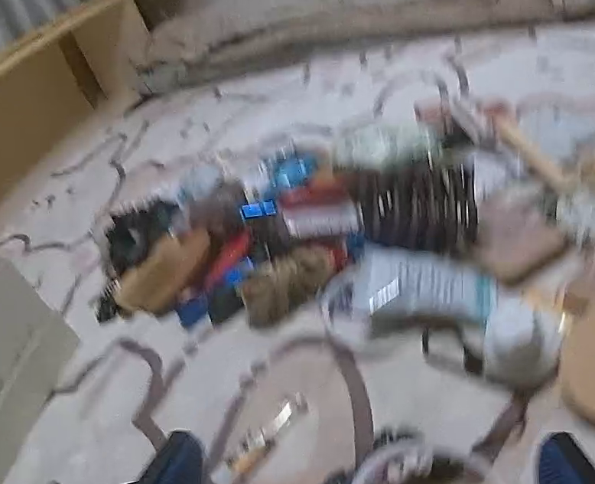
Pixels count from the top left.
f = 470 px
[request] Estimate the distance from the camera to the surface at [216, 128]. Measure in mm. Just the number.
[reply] 781
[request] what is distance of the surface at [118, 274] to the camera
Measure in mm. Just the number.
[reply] 486
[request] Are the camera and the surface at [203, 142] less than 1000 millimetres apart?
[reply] yep
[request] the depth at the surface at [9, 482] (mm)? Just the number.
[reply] 320
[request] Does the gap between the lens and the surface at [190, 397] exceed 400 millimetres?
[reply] nope
